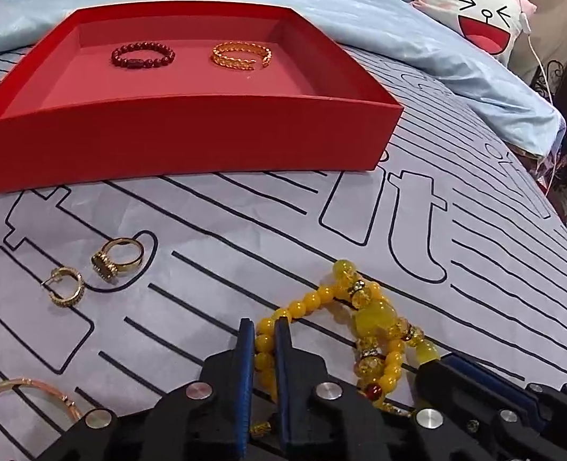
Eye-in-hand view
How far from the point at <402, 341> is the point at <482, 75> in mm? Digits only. 541
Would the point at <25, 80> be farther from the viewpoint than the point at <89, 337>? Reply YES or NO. YES
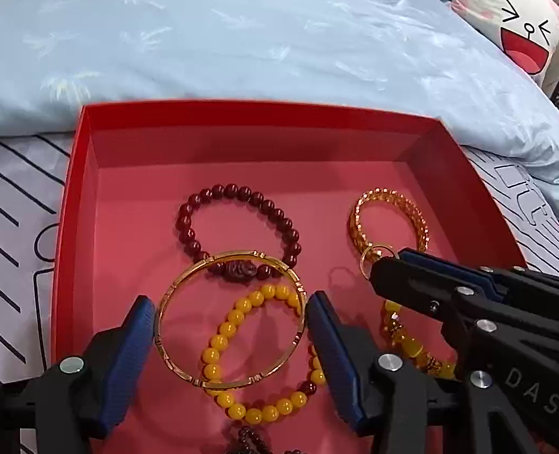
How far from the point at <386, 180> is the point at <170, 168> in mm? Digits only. 151
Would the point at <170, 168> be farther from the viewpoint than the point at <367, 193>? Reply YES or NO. NO
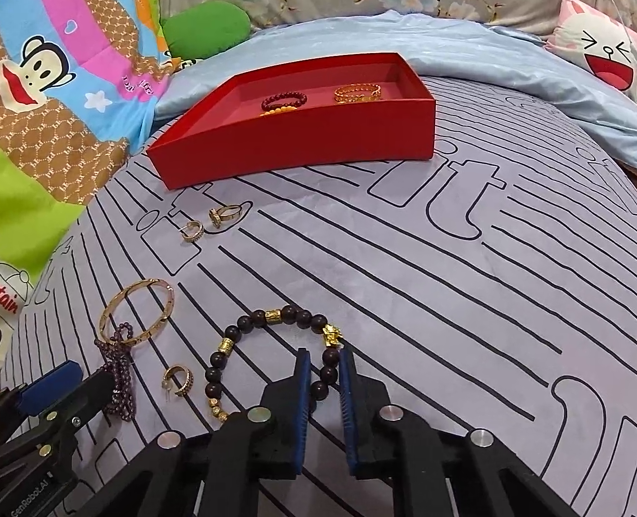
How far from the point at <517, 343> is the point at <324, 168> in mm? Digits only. 180
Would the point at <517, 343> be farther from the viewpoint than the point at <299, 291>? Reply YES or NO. NO
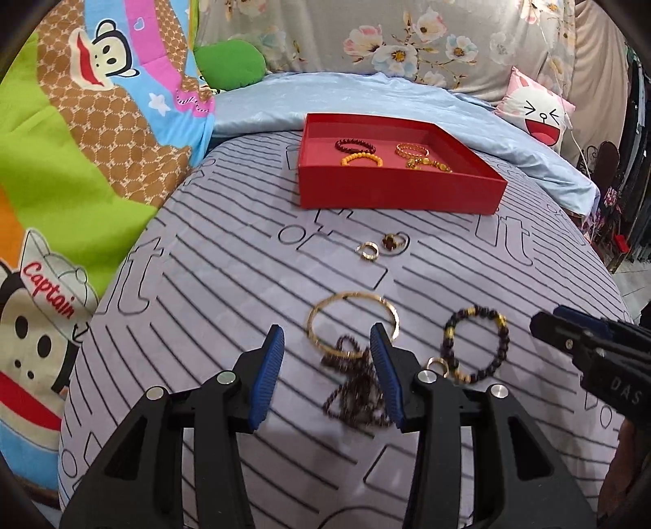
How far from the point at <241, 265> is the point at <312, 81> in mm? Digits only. 985
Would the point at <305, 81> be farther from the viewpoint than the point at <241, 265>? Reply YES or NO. YES
